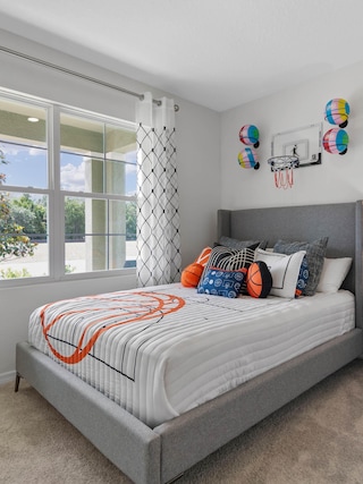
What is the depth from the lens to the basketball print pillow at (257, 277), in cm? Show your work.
Edges: (259, 260), (259, 298)
Physical size parallel to the image plane ≈ 28.0 cm
Size in the image = 298 - 260 = 38 px
Focal length ≈ 340 px
Depth = focal length × physical size / size in the image = 340 × 28.0 / 38 = 250.5 cm
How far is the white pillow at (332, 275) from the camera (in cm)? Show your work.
Edges: (334, 258), (334, 292)
Physical size parallel to the image plane ≈ 28.8 cm
Size in the image = 292 - 258 = 34 px
Depth = focal length × physical size / size in the image = 340 × 28.8 / 34 = 288.0 cm
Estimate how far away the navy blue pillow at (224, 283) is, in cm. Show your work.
Edges: (200, 279), (243, 286)
Physical size parallel to the image plane ≈ 33.2 cm
Size in the image = √((243 - 200)² + (286 - 279)²) = 44 px
Depth = focal length × physical size / size in the image = 340 × 33.2 / 44 = 256.5 cm
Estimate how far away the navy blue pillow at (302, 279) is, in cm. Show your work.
Edges: (304, 256), (297, 297)
Physical size parallel to the image plane ≈ 32.6 cm
Size in the image = √((304 - 297)² + (297 - 256)²) = 42 px
Depth = focal length × physical size / size in the image = 340 × 32.6 / 42 = 263.9 cm
